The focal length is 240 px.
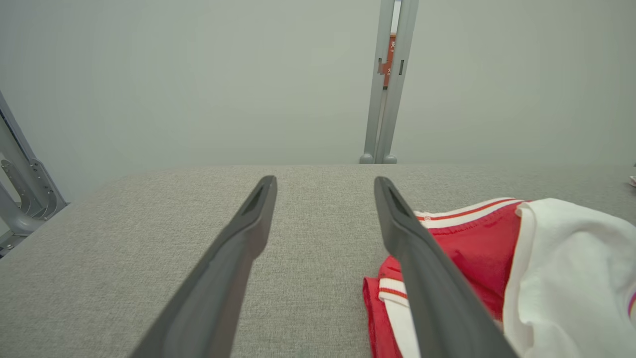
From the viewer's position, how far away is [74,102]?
60.6 cm

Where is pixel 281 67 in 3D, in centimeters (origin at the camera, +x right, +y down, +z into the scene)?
(-9.1, -25.1, 59.2)

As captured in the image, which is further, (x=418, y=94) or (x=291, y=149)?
(x=291, y=149)

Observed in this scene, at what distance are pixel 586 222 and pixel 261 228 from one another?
20.2cm

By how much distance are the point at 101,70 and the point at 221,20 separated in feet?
1.090

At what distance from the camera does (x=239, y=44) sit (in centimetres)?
56.3

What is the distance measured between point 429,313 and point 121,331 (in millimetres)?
222

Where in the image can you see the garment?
(477, 258)

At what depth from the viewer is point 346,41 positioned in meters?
0.569

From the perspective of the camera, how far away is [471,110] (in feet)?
2.125

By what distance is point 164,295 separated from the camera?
0.638 ft

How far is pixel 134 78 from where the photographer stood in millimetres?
588

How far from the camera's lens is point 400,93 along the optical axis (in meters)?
0.627

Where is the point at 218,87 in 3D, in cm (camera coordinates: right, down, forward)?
(-25.2, -20.8, 61.0)

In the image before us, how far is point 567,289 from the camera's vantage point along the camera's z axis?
14.0cm

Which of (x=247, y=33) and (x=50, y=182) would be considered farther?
(x=50, y=182)

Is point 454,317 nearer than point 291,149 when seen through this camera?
Yes

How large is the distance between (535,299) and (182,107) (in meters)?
0.733
